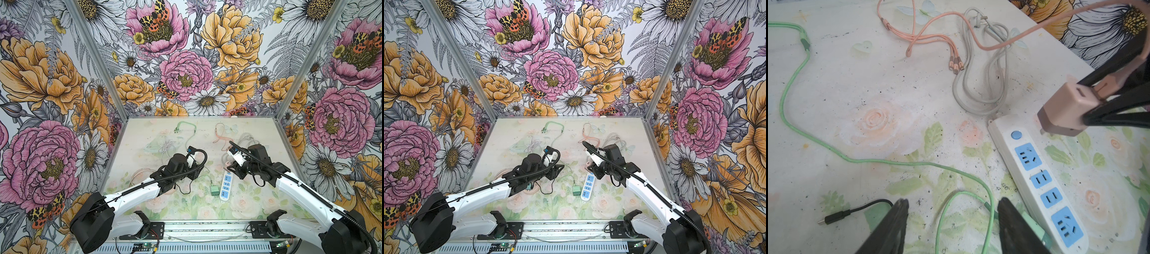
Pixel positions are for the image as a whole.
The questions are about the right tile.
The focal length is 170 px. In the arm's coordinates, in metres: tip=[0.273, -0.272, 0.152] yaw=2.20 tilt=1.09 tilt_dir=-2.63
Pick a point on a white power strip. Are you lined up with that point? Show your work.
White power strip: at (1038, 184)
Where the gripper would land, going straight down: (927, 225)
Offset right in the image: about 0.149 m
Offset up in the image: about 0.044 m
Image right, in the arm's axes = (cos(yaw), sin(yaw)) = (cos(2.20), sin(2.20)) = (-0.589, 0.808)
Image up, in the arm's axes = (-sin(yaw), cos(yaw)) = (-0.808, -0.589)
Move = offset right * image right + offset up * image up = 0.149 * (-0.589, 0.808) + 0.044 * (-0.808, -0.589) = (-0.123, 0.094) m
Goal = tip + move = (0.273, -0.272) + (-0.123, 0.094) = (0.150, -0.178) m
Distance to move = sqrt((-0.123)^2 + 0.094^2) = 0.155 m
Lined up (within 0.02 m)? 0.155 >= 0.02, so no
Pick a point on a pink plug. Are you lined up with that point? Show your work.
Pink plug: at (1065, 108)
Where the gripper would land, going straight down: (927, 225)
Offset right in the image: about 0.105 m
Offset up in the image: about 0.077 m
Image right, in the arm's axes = (cos(yaw), sin(yaw)) = (cos(2.20), sin(2.20)) = (-0.589, 0.808)
Image up, in the arm's axes = (-sin(yaw), cos(yaw)) = (-0.808, -0.589)
Move = offset right * image right + offset up * image up = 0.105 * (-0.589, 0.808) + 0.077 * (-0.808, -0.589) = (-0.124, 0.039) m
Goal = tip + move = (0.273, -0.272) + (-0.124, 0.039) = (0.149, -0.233) m
Distance to move = sqrt((-0.124)^2 + 0.039^2) = 0.130 m
Lined up (within 0.02 m)? 0.130 >= 0.02, so no
